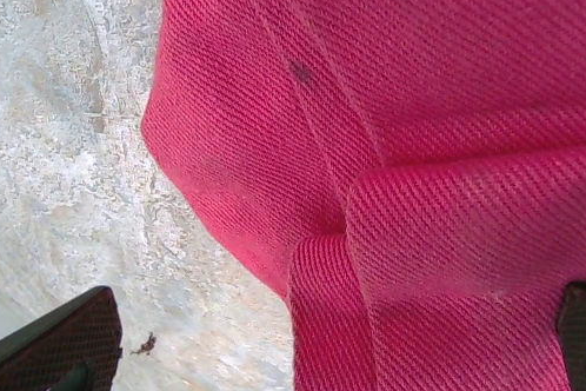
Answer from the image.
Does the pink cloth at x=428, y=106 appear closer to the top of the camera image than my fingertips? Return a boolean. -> True
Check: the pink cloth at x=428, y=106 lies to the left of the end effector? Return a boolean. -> False
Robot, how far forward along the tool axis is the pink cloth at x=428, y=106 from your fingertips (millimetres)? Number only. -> 11
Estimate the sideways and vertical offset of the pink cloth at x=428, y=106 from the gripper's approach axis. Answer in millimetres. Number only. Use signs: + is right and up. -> [17, 41]
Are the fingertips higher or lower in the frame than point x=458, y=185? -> Lower
